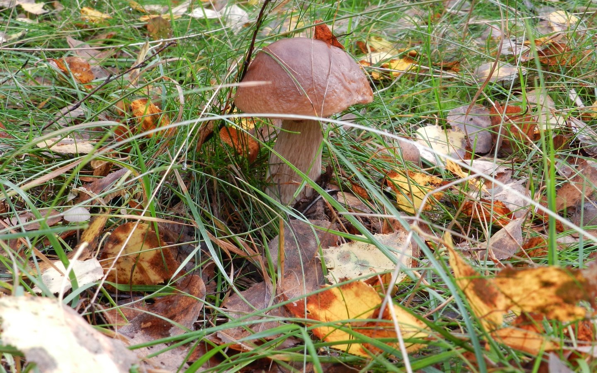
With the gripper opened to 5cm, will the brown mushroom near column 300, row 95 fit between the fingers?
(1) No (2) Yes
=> 1
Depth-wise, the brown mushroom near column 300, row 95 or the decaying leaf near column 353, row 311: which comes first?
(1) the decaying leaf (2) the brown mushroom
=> 1
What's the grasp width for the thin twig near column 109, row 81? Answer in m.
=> 0.003m.
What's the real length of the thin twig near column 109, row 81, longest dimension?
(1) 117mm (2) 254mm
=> 1
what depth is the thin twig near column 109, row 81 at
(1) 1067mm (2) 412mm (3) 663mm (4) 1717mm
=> 2
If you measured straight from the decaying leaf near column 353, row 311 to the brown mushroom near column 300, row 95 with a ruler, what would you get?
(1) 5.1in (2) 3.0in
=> 1
